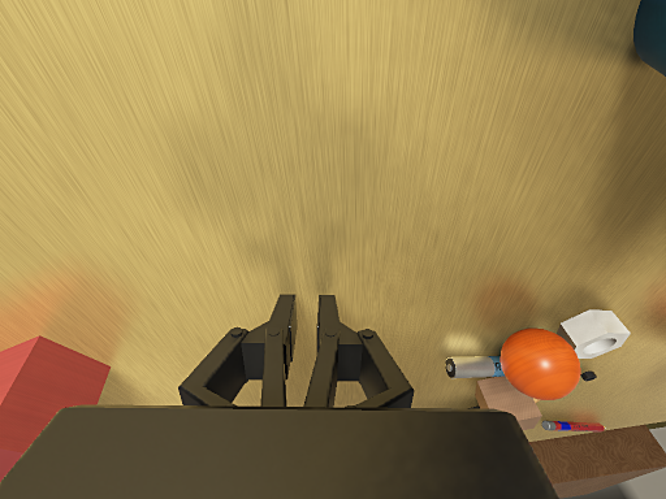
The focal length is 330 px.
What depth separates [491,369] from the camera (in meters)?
0.23

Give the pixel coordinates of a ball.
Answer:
(540, 364)

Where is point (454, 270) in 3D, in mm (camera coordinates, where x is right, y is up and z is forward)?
(61, -11, 166)

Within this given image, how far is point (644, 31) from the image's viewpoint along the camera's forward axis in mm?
92

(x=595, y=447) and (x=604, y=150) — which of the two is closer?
(x=604, y=150)

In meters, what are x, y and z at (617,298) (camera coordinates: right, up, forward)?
(0.176, -0.030, 0.205)

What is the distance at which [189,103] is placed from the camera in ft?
0.31

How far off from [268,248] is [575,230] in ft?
0.47

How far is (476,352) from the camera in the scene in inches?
9.33

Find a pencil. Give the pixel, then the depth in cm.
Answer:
[572,426], 40.2 cm

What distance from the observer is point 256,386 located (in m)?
0.23

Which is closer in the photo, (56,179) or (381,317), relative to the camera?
(56,179)

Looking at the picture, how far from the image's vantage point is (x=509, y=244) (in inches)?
6.17

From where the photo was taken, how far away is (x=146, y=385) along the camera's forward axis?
21.2 centimetres

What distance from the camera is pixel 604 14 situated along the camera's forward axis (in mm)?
92

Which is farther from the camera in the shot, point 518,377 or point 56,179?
point 518,377

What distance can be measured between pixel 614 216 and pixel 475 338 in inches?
4.24

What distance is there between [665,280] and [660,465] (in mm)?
1795

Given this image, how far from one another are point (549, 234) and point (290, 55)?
0.14 metres

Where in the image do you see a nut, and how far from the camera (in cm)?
(593, 330), 20.5 cm

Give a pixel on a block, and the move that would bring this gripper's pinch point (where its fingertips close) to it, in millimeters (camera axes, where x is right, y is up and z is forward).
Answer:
[507,400], offset (151, -88, 94)

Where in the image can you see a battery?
[474, 367]
